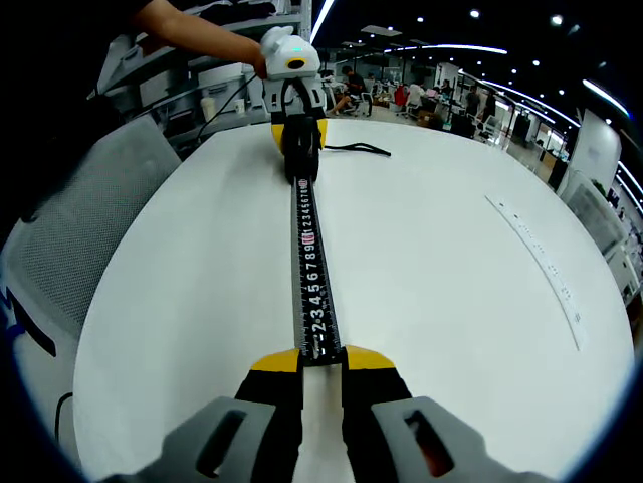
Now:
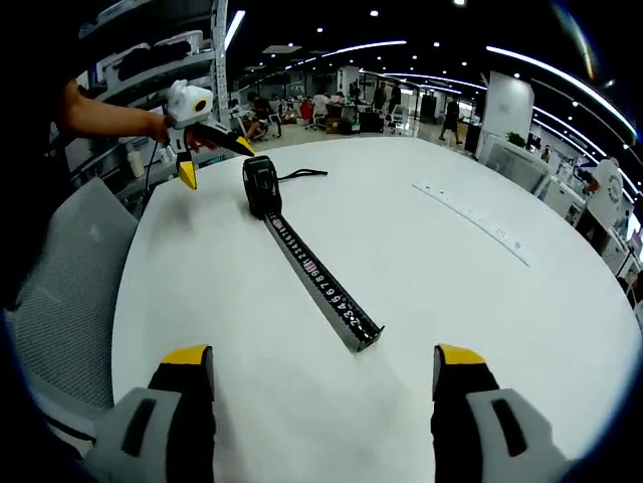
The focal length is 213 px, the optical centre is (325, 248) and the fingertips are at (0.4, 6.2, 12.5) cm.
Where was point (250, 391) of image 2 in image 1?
[182, 355]
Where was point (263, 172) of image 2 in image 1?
[301, 129]
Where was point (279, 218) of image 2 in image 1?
[308, 180]
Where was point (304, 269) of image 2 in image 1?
[300, 238]
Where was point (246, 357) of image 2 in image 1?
[200, 325]
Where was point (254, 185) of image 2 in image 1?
[288, 140]
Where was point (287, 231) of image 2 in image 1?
[308, 194]
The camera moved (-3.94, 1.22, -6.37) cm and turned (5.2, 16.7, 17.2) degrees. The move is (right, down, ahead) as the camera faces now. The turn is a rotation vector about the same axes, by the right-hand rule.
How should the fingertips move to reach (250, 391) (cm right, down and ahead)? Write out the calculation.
In image 1: (182, 355)
Lens distortion: too large to triangulate
Depth ≈ 13.3 cm
Right of the camera ≈ -5.9 cm
Down from the camera ≈ 11.3 cm
Offset = (right, down, depth) - fingertips = (-5.9, 11.3, 13.3) - (0.4, 6.2, 12.5) = (-6.3, 5.1, 0.8) cm
Would the fingertips close on that exact spot? no
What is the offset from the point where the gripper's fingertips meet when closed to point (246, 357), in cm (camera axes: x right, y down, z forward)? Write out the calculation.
In image 1: (200, 325)
Lens distortion: too large to triangulate
Depth ≈ 15.6 cm
Right of the camera ≈ -6.7 cm
Down from the camera ≈ 9.3 cm
Offset = (right, down, depth) - fingertips = (-6.7, 9.3, 15.6) - (0.4, 6.2, 12.5) = (-7.1, 3.1, 3.1) cm
Would the fingertips close on that exact spot? no
